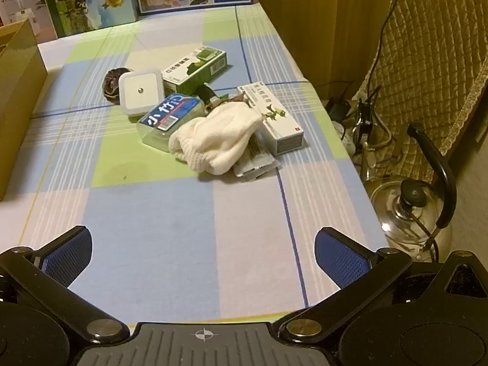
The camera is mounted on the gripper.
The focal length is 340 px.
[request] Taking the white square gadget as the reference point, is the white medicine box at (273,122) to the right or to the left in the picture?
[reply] right
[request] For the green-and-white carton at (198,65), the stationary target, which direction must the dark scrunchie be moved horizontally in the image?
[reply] right
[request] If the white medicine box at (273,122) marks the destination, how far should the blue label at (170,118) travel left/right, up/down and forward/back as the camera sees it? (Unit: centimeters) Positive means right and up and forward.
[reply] [12.6, -0.7, -2.4]
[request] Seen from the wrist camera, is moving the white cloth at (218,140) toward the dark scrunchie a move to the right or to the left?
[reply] left
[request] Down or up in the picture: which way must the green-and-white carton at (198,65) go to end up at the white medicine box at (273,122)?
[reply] down
